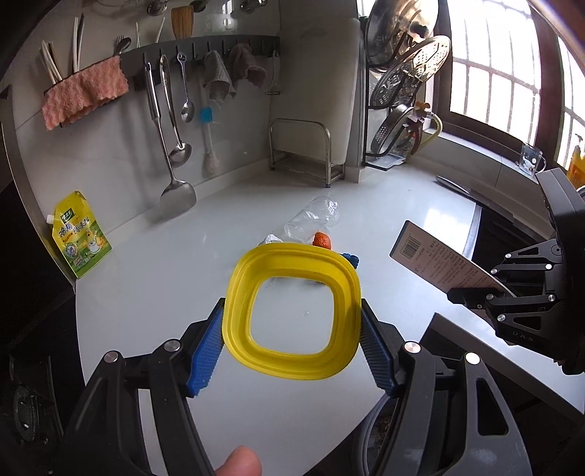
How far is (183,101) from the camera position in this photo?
371 millimetres

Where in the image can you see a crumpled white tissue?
(271,239)

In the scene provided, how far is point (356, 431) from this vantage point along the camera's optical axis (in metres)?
0.17

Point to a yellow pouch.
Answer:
(81, 236)

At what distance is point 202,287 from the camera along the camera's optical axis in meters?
0.34

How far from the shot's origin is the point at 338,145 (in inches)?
19.41

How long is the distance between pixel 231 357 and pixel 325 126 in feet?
1.68

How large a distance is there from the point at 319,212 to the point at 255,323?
21.5 cm

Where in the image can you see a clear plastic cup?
(313, 220)

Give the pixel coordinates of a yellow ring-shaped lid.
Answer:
[293, 311]

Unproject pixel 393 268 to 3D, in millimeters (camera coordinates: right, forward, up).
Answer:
(169, 347, -40)

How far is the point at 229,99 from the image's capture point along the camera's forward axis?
48.1 cm

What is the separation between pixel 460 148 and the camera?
55.3 centimetres

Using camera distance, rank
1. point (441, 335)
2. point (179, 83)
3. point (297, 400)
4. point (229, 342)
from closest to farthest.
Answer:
point (229, 342) < point (297, 400) < point (441, 335) < point (179, 83)

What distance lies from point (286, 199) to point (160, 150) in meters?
0.34

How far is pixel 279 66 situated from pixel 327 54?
0.513 ft

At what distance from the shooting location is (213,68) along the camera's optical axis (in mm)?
348

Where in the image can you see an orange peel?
[322, 241]

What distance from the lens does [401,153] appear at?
68.5cm

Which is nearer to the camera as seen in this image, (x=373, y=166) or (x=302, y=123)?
(x=302, y=123)

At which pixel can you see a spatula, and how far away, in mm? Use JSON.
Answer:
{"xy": [177, 200], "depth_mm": 471}

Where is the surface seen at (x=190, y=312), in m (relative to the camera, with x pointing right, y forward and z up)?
(-0.153, 0.300, -0.101)

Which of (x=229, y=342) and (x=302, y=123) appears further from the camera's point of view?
(x=302, y=123)
